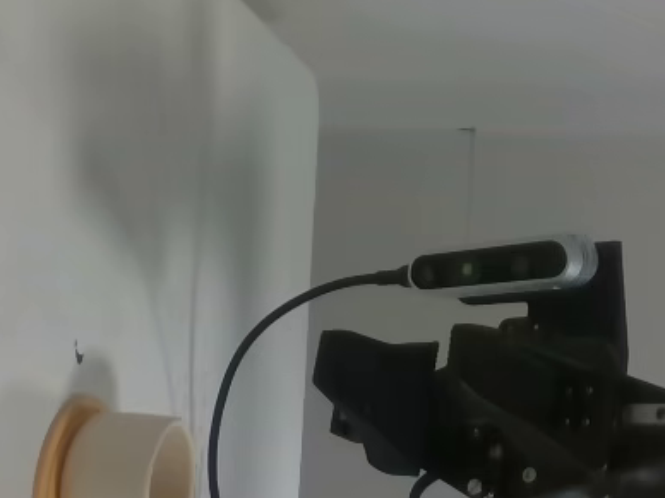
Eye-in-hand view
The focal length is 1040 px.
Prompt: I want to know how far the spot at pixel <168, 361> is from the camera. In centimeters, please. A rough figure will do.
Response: about 45cm

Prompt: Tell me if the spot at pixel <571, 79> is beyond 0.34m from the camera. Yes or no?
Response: yes

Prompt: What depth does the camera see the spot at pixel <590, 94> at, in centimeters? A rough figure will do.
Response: about 78cm

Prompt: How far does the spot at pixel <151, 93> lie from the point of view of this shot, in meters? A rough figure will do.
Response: about 0.42m

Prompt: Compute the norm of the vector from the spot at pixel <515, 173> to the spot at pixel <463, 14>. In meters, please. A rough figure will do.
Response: about 0.28m

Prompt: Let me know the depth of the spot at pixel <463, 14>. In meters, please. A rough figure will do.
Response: about 0.63m

